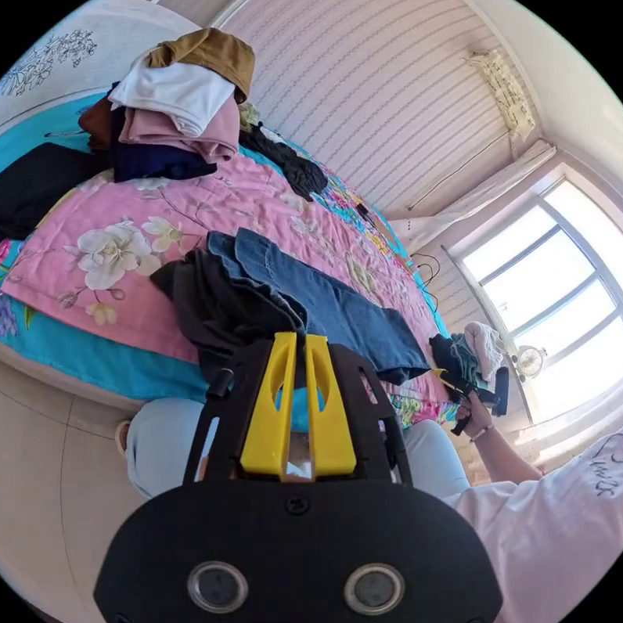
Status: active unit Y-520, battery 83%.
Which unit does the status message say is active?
The active unit is Y-520.

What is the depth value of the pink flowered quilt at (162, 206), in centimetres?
37.3

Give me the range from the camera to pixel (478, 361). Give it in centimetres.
83.4

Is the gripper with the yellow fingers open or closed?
The yellow fingers are close together, so the gripper looks closed or nearly closed.

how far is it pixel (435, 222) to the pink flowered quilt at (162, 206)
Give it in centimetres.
281.8

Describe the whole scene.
A gripper with yellow fingers is held over a bed with a pink flowered cover, where dark and blue denim clothes lie near a stack of folded clothes. A person in light clothing sits at the bedside, with one hand holding a second tool near another small pile of clothes. There is a bright window on the right and striped wallpaper behind the bed.

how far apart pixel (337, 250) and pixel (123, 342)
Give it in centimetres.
79.7

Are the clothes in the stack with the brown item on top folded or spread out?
Folded and stacked.

